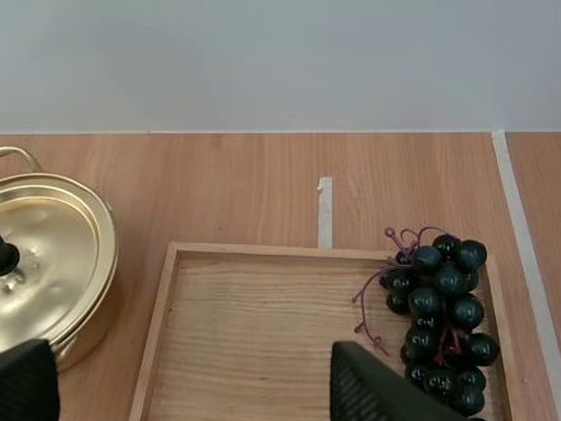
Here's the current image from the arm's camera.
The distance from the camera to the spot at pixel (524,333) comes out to 378 mm.
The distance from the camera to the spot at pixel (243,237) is 441 mm.
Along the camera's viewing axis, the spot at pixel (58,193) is 390 mm out.
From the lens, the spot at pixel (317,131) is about 508 mm away.
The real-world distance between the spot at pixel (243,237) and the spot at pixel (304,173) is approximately 90 mm.
